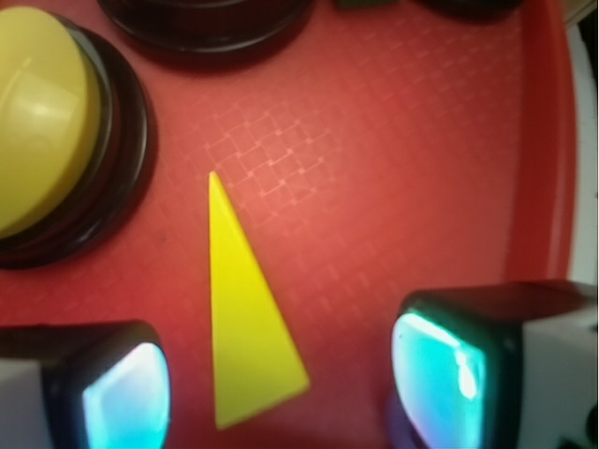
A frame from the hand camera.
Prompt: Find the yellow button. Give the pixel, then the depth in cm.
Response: 37,123, 8 centimetres

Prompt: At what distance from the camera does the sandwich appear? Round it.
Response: I don't see any sandwich in this image.

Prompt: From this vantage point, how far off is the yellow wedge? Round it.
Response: roughly 10 centimetres

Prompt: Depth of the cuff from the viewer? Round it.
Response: I can't see the cuff here.

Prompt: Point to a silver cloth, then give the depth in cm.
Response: I can't tell, because I don't see any silver cloth.

